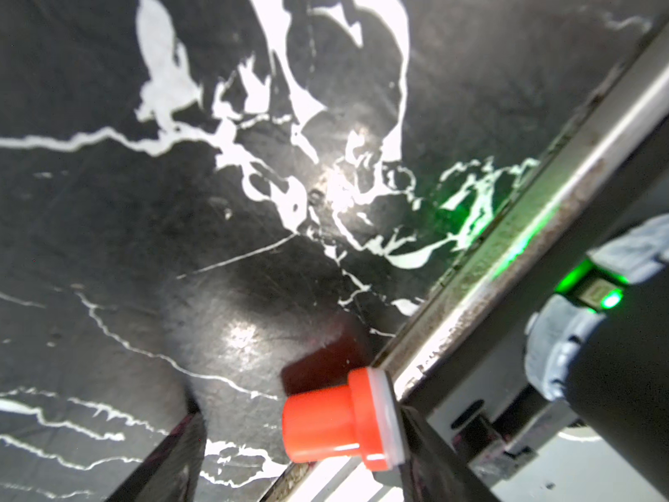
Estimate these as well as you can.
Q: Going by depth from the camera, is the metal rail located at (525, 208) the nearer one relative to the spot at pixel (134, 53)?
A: No
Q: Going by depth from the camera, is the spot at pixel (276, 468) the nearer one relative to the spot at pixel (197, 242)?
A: No
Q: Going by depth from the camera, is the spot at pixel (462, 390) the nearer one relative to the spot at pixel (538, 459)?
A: Yes
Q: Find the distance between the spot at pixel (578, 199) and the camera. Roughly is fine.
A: 8 cm
